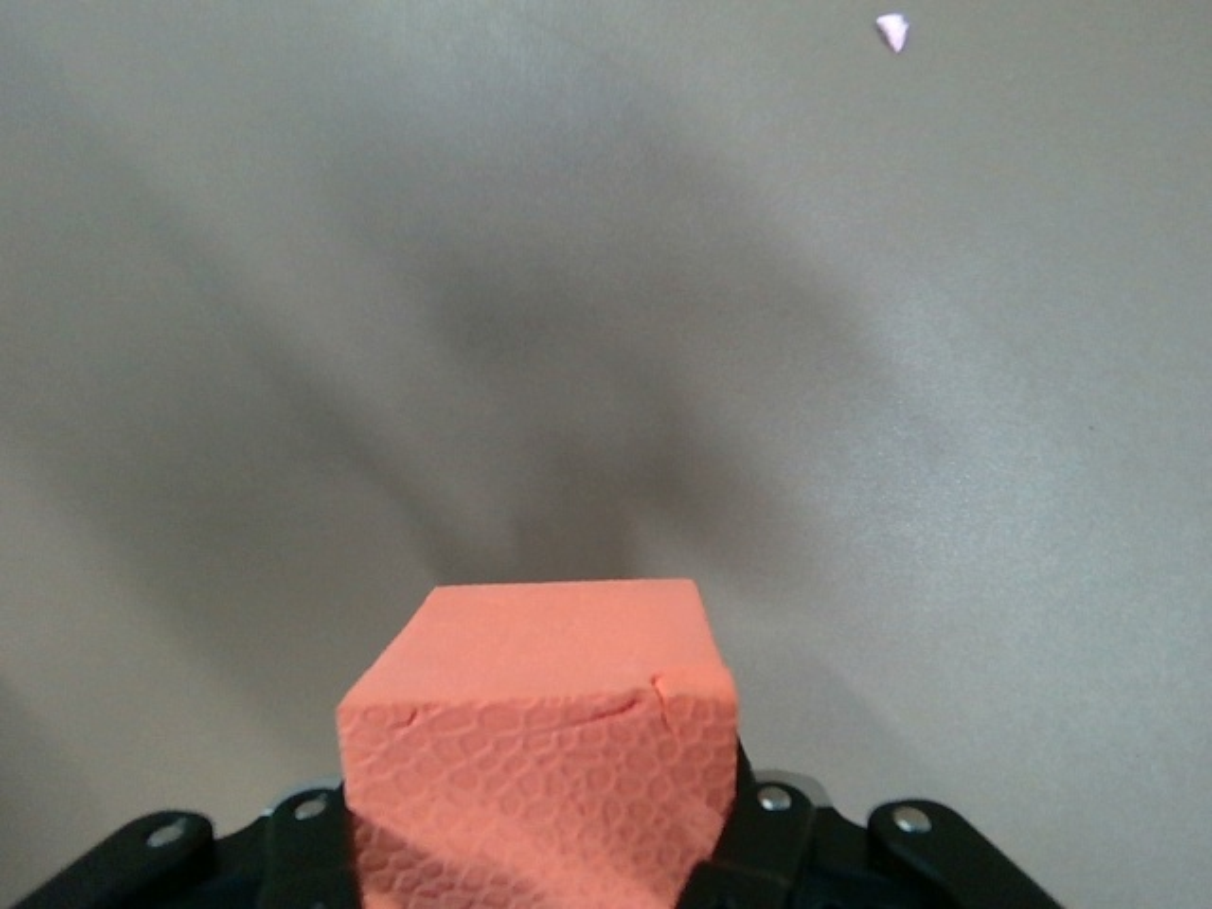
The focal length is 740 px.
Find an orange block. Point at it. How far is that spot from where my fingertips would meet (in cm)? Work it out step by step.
Where the fingertips would meet: at (562, 724), depth ≈ 16.4 cm
Orange block: at (540, 733), depth ≈ 10.6 cm
Forward = object depth - fingertip depth = 10.6 - 16.4 = -5.8 cm
Right of the fingertips ≈ 0.1 cm
Down from the fingertips ≈ -2.0 cm
Straight-line distance = √(forward² + right² + down²) = √((-5.8)² + 0.1² + (-2.0)²) = 6.1 cm
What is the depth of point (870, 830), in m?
0.107
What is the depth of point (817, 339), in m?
0.219
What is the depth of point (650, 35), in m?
0.218
